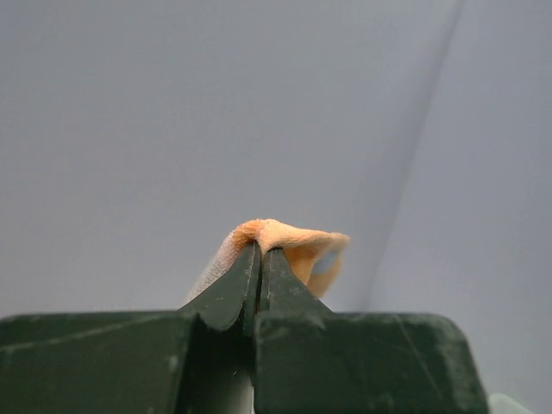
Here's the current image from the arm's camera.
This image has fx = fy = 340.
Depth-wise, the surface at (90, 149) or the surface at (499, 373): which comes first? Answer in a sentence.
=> The surface at (90, 149) is nearer the lens.
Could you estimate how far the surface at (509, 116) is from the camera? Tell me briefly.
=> Somewhere near 689 mm.
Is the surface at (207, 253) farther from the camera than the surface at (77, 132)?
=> yes
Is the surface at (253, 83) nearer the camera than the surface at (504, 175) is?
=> yes
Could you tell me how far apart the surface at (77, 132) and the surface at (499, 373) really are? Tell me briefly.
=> About 977 mm, straight-line.
